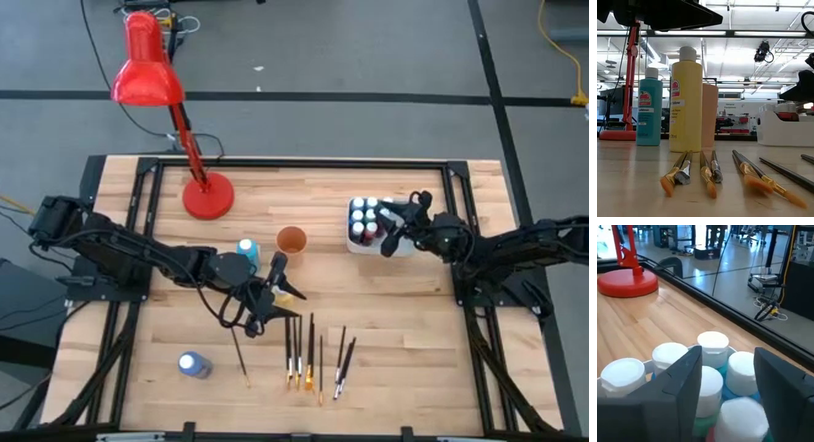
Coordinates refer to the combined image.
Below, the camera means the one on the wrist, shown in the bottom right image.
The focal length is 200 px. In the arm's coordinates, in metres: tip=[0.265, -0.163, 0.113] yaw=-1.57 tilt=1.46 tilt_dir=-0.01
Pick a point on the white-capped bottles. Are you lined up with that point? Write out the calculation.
White-capped bottles: at (714, 343)
Going straight down, the gripper lands at: (728, 396)
Offset right in the picture ≈ -0.009 m
Offset up in the picture ≈ 0.047 m
Picture right, in the arm's axes = (cos(yaw), sin(yaw)) = (cos(-1.57), sin(-1.57)) = (0.001, -1.000)
Picture up, in the arm's axes = (-sin(yaw), cos(yaw)) = (1.000, 0.001)
Move = offset right * picture right + offset up * picture up = -0.009 * (0.001, -1.000) + 0.047 * (1.000, 0.001) = (0.047, 0.009) m
New position = tip + move = (0.265, -0.163) + (0.047, 0.009) = (0.312, -0.154) m
Length of the move = sqrt(0.047^2 + 0.009^2) = 0.048 m
Lined up (within 0.02 m)? 0.048 >= 0.02, so no
